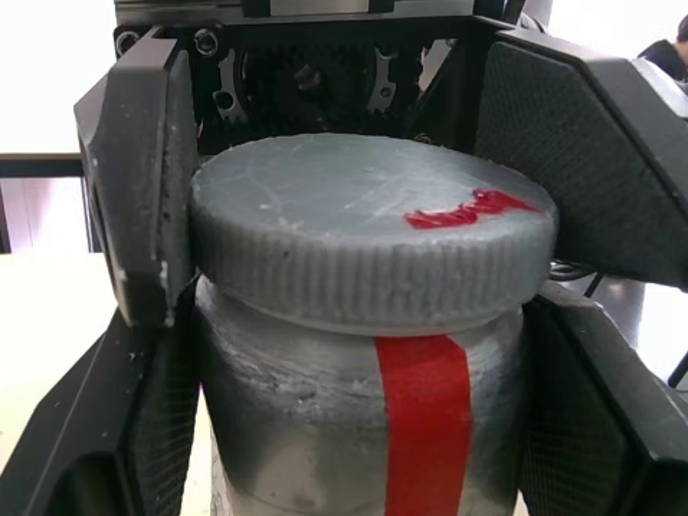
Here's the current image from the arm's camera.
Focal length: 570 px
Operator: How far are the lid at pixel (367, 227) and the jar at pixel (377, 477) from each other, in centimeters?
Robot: Roughly 3.0 centimeters.
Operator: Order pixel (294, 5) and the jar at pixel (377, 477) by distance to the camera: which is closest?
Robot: The jar at pixel (377, 477).
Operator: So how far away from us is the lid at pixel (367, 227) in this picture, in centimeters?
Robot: Roughly 6.1 centimeters.
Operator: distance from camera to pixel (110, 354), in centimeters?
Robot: Roughly 6.8 centimeters.
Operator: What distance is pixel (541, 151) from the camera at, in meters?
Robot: Roughly 0.080 meters.
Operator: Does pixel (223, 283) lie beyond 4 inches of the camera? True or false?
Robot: False.
